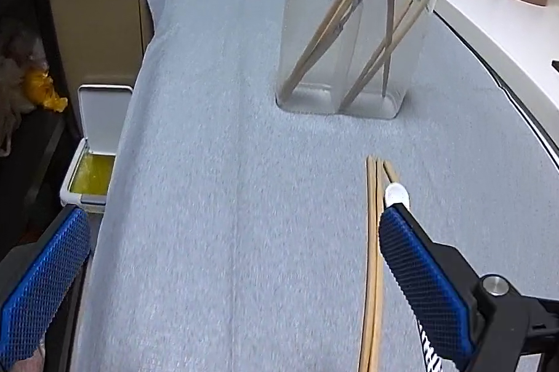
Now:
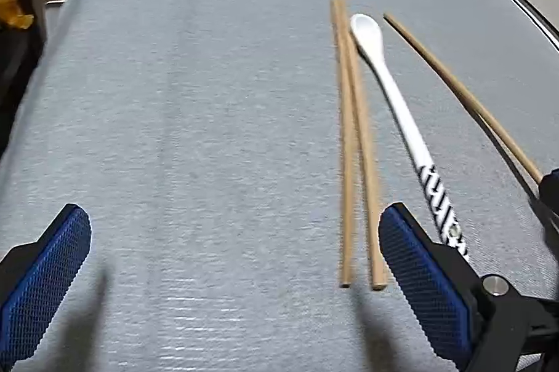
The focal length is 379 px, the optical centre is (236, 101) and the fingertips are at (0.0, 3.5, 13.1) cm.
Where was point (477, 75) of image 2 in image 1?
[490, 226]
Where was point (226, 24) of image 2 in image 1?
[271, 196]
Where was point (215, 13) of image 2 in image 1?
[260, 183]
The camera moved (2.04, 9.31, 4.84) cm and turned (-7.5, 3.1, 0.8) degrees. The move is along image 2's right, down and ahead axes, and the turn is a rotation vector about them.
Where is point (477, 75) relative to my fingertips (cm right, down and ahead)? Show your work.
Match in image 1: (490, 226)
Lens distortion: too large to triangulate
Depth ≈ 25.1 cm
Right of the camera ≈ 18.7 cm
Down from the camera ≈ -2.0 cm
Offset = (right, down, depth) - fingertips = (18.7, -2.0, 25.1) - (0.0, 3.5, 13.1) = (18.7, -5.5, 12.0) cm
Would the fingertips close on that exact spot? no
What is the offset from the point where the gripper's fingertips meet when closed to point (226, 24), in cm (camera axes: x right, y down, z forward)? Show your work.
Match in image 1: (271, 196)
Lens distortion: small
With the camera's turn undone = (271, 196) rotated by (7.5, -3.1, -0.8) degrees = (251, 144)
Parallax in y = 144 - 24 = 120 px
Pixels from centre = 144 - 101 = 43 px
Depth = (focal length · move down - pixels from centre · move ahead) / parallax = (379 · 9.31 - 43 · 4.84) / 120 = (3528.49 - 208.12) / 120 = 3320.37 / 120 = 27.7 cm
Right of the camera = (x - centre x) · depth / focal length = (226 - 236) · 27.7 / 379 = -0.7 cm
Down from the camera = (y - centre y) · depth / focal length = (24 - 101) · 27.7 / 379 = -5.6 cm
Offset = (right, down, depth) - fingertips = (-0.7, -5.6, 27.7) - (0.0, 3.5, 13.1) = (-0.7, -9.1, 14.6) cm
Would the fingertips close on that exact spot? no
